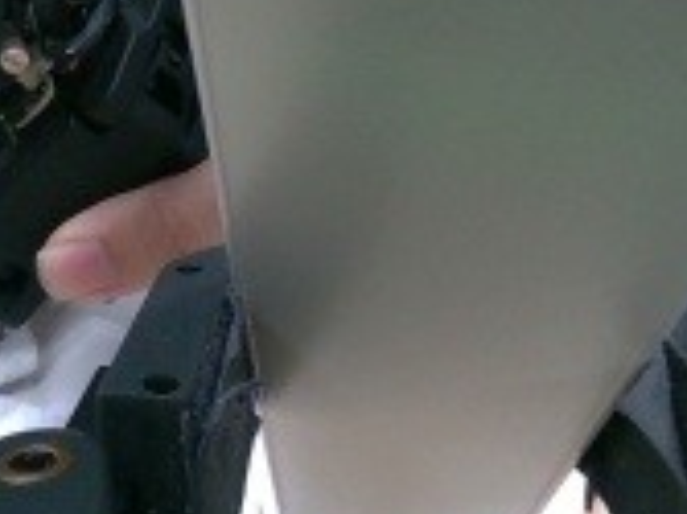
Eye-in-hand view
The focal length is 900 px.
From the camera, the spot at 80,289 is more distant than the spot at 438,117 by 13.3 cm.
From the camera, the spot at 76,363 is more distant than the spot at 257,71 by 18.6 cm.
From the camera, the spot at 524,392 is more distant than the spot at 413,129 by 2.4 cm.
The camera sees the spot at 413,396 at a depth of 9.3 cm.
